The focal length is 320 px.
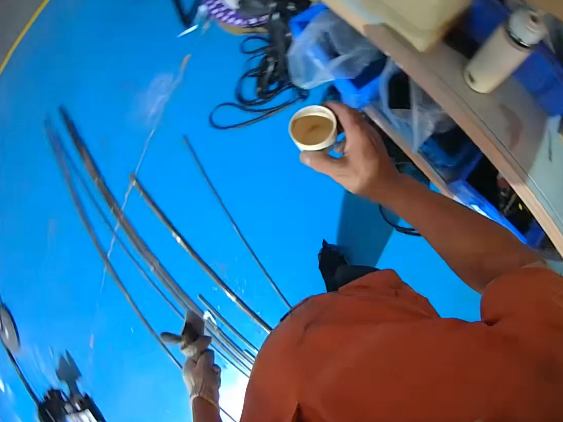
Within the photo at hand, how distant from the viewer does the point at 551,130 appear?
1.537 ft

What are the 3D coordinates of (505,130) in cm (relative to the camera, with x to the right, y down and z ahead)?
(44.6, -15.3, 50.4)

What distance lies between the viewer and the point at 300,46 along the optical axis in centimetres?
83.4

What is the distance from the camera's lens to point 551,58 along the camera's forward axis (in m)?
0.361

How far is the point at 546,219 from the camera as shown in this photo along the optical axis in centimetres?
49.6

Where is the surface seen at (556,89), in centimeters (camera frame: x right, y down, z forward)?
(57.5, -24.1, 44.0)

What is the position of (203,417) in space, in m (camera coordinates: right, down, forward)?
(-0.158, 0.395, 0.497)

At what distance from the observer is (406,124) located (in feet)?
2.494

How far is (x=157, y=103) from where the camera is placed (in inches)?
55.33

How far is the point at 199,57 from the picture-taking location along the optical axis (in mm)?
1347

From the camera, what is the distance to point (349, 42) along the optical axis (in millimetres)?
781

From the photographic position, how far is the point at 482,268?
1.095ft

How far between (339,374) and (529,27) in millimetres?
491
